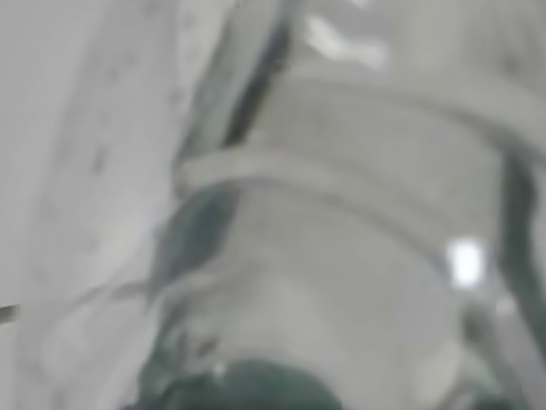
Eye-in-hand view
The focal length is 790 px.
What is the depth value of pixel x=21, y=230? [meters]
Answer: about 0.350 meters
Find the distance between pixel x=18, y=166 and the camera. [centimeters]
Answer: about 34.9 centimeters
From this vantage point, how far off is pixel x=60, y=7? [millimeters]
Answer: about 356 millimeters
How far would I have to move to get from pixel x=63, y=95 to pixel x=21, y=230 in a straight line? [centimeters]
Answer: about 6.3 centimeters
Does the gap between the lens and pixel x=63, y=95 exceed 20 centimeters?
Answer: yes
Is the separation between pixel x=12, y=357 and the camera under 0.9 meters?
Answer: yes
